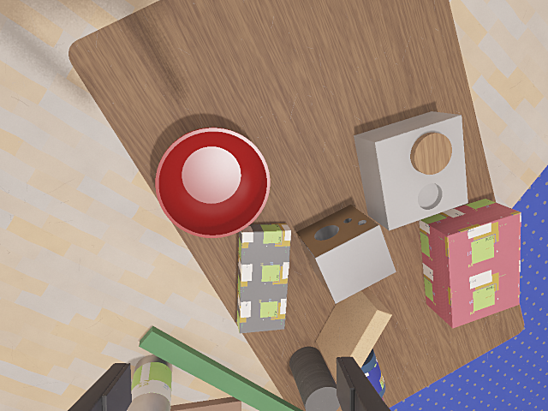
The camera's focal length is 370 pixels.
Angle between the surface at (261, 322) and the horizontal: 0°
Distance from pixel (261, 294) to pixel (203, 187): 156 millimetres
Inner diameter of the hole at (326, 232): 32 millimetres
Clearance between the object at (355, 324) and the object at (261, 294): 70 millimetres
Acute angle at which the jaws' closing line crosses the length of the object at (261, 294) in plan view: 87°
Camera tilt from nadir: 22°
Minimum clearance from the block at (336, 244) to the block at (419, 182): 17 millimetres
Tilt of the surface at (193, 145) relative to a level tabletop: 42°
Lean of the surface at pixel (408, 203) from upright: 90°
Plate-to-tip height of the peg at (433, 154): 9 millimetres
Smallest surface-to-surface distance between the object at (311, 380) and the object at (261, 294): 65 millimetres
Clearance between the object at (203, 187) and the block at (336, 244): 74 millimetres
